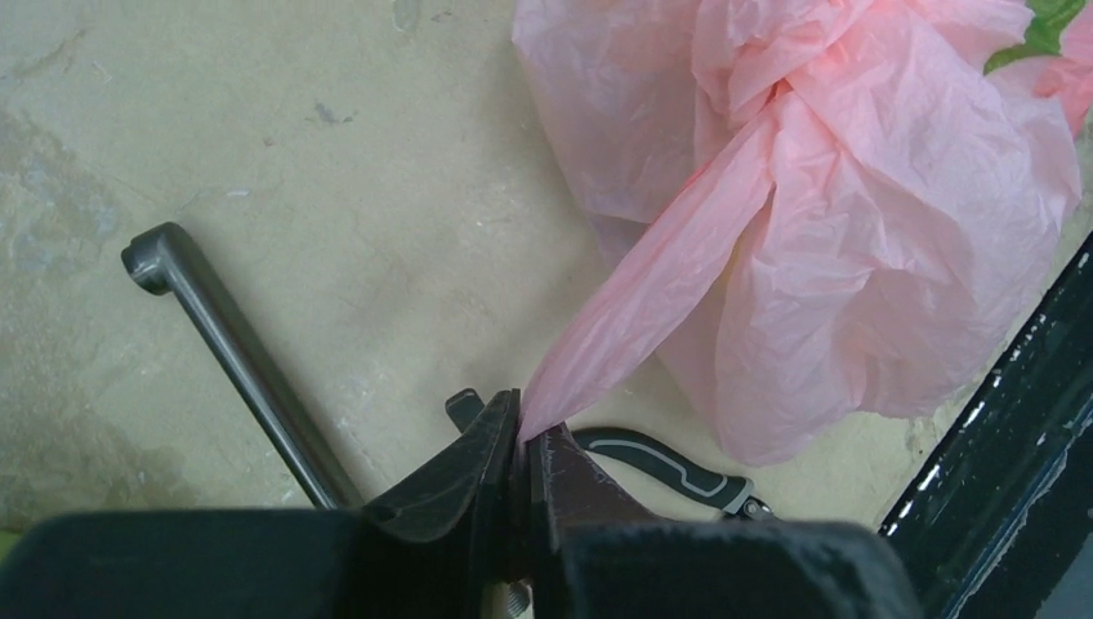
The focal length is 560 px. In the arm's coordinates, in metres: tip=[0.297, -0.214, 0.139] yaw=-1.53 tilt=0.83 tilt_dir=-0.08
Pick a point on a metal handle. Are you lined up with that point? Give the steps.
Metal handle: at (169, 267)
Where the gripper would land if it went straight down: (503, 358)
Error right in the image ≈ -0.137 m
Error up in the image ≈ 0.041 m
Image right, in the arm's axes = (cos(yaw), sin(yaw)) = (cos(-1.53), sin(-1.53)) = (0.041, -0.999)
Image up, in the arm's axes = (-sin(yaw), cos(yaw)) = (0.999, 0.041)
Move = error right * image right + error up * image up = -0.137 * (0.041, -0.999) + 0.041 * (0.999, 0.041) = (0.035, 0.139) m
Target = tip + move = (0.297, -0.214) + (0.035, 0.139) = (0.332, -0.075) m
Distance to move = sqrt(0.035^2 + 0.139^2) = 0.143 m
Lined up (within 0.02 m)? 0.143 >= 0.02, so no
